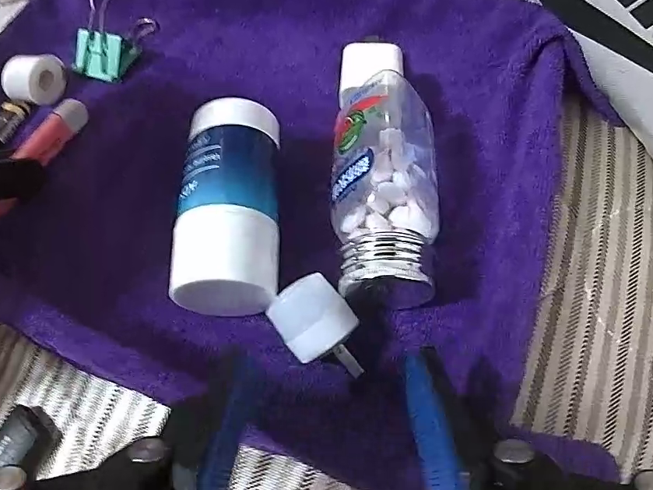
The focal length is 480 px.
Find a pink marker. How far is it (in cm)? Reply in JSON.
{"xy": [62, 124], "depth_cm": 21.3}
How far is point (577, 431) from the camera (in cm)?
14.2
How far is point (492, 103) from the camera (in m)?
0.197
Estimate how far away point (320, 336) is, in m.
0.143
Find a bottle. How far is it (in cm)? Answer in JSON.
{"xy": [382, 191], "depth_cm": 15.0}
